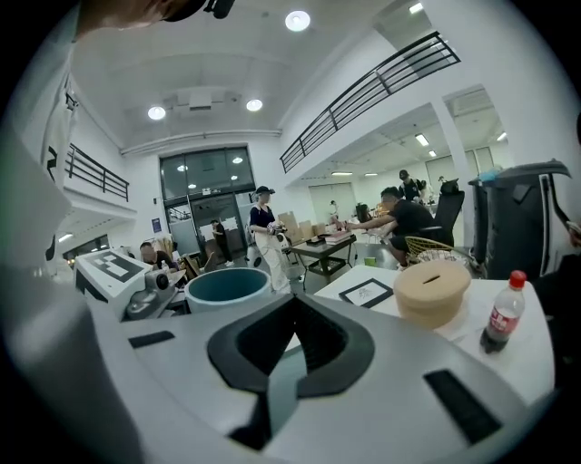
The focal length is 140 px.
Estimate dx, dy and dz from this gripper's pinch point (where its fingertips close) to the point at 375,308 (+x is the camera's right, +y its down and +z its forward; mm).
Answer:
(244, 180, 229)

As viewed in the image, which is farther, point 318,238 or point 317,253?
point 318,238

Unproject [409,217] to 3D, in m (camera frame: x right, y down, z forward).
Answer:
(1.167, -0.117, 1.148)

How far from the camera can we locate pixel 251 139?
16.234 feet

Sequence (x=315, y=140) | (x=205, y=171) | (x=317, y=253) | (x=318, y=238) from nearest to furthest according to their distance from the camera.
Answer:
1. (x=317, y=253)
2. (x=318, y=238)
3. (x=315, y=140)
4. (x=205, y=171)

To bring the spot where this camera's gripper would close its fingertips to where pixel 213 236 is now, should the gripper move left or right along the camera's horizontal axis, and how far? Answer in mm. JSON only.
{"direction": "left", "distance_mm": 2973}

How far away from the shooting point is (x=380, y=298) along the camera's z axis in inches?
14.01

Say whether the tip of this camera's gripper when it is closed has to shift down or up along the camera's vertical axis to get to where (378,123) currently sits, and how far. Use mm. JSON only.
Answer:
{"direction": "up", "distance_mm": 2049}

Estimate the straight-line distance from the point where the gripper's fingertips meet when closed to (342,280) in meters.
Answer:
0.51

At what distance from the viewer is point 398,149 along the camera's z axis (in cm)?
324.9

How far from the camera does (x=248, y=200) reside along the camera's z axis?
529.1cm

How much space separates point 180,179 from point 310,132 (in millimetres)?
4866

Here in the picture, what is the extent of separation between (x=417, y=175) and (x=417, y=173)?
81mm

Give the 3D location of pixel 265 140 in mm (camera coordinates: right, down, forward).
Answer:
(-1248, -3817, 5237)

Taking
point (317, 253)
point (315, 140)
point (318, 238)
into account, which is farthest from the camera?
point (315, 140)

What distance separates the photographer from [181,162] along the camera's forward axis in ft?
13.25

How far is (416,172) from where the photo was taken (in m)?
4.59

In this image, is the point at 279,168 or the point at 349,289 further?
the point at 279,168

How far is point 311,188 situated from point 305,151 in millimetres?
2165

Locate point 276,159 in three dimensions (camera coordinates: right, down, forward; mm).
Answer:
(-778, -2991, 5491)

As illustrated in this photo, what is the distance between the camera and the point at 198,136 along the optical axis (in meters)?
3.85

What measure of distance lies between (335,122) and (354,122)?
0.70 meters

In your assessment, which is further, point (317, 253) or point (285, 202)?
point (285, 202)

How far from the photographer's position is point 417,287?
0.24 meters

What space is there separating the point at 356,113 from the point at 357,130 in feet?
1.85

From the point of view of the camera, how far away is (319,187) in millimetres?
6368

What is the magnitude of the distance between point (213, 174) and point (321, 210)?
194.08 inches
